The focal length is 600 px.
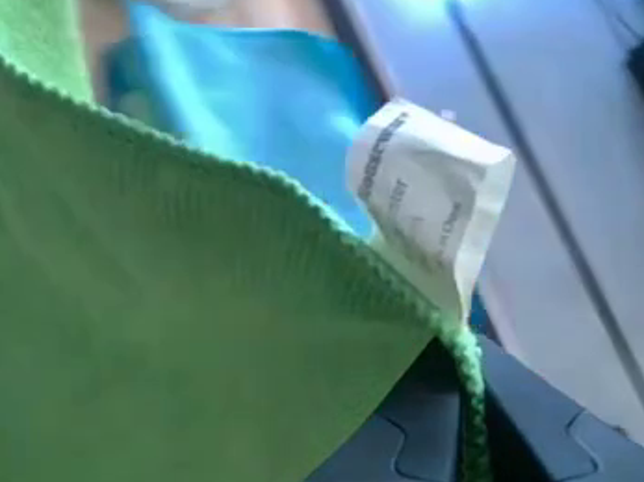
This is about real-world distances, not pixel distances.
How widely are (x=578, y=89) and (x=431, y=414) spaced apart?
261.3 cm

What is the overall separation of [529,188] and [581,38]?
1052mm

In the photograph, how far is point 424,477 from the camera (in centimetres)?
5.8

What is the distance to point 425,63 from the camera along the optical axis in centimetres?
200.6

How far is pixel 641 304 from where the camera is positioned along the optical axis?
6.504 feet

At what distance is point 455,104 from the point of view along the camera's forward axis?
1.99 metres

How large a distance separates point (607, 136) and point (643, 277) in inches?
24.65

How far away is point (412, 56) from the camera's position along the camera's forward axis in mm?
1990

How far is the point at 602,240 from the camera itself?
79.84 inches

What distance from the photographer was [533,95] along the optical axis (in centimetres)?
221.2

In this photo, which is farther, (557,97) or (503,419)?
(557,97)

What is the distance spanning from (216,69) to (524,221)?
1.64m

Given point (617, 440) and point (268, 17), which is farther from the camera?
point (268, 17)

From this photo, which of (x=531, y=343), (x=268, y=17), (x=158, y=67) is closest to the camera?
(x=158, y=67)

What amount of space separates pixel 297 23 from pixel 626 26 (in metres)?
2.75

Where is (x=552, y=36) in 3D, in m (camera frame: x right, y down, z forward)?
(0.979, -0.873, 2.463)

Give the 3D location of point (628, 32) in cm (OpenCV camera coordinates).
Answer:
(147.4, -101.0, 274.0)

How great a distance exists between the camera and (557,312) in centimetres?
177.7

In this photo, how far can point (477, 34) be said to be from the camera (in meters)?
2.22

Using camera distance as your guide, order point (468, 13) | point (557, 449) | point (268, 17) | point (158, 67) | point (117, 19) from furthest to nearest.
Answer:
point (468, 13)
point (268, 17)
point (117, 19)
point (158, 67)
point (557, 449)

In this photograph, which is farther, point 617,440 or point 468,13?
point 468,13

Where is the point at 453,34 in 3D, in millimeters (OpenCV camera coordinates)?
(482, -751, 2152)

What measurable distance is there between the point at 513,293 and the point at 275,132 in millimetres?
1456
